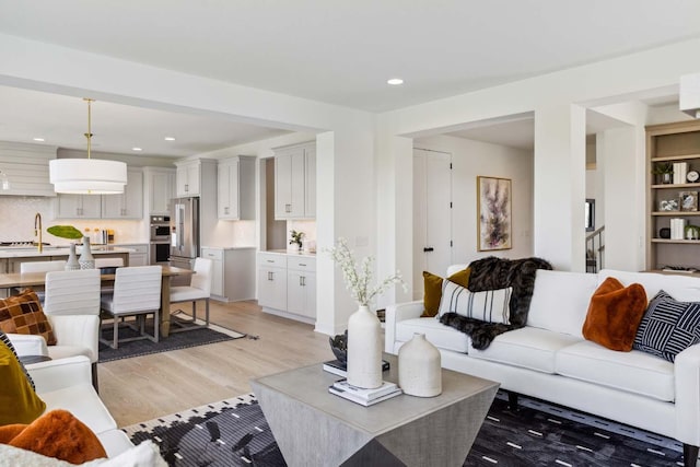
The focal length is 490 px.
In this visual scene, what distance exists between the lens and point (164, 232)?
30.2 feet

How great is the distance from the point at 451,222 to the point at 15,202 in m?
7.12

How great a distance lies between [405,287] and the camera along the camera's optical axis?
88.5 inches

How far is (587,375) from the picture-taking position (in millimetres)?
2910

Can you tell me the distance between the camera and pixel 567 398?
301 cm

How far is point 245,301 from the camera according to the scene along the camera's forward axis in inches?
312

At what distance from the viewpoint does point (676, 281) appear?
3.15 metres

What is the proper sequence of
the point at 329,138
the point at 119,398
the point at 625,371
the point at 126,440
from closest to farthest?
the point at 126,440 → the point at 625,371 → the point at 119,398 → the point at 329,138

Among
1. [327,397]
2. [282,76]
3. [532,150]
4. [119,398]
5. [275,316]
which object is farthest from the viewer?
[532,150]

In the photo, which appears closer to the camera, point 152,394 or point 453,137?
point 152,394

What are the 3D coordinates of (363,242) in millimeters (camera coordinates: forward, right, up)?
(5828, 161, -103)

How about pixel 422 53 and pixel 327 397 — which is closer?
pixel 327 397

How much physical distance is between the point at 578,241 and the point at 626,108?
2065 mm

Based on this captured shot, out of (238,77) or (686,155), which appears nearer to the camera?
(238,77)

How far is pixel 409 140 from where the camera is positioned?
5.89m

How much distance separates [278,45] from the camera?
3.64 metres

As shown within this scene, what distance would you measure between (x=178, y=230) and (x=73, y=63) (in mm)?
5123

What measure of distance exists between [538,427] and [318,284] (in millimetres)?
3225

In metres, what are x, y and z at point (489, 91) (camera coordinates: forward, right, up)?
(4.80, 1.36, 1.38)

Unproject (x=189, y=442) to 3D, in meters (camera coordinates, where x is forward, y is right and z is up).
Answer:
(2.85, -0.93, -1.21)

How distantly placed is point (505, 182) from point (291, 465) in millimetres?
7136

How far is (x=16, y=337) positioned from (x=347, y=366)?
5.60 feet

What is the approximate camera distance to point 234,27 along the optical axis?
3.31 metres
